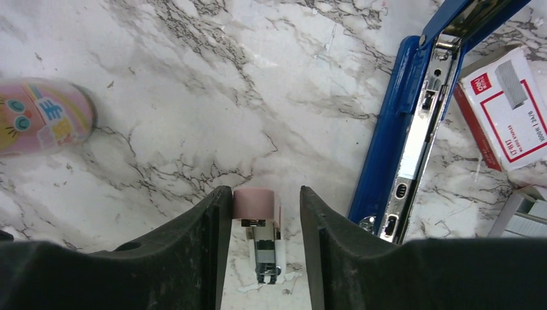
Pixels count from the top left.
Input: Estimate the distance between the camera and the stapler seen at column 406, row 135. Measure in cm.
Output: 16.4 centimeters.
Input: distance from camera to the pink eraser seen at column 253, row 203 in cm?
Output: 13.8 centimeters.
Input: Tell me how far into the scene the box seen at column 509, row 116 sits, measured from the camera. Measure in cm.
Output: 16.7 centimeters.
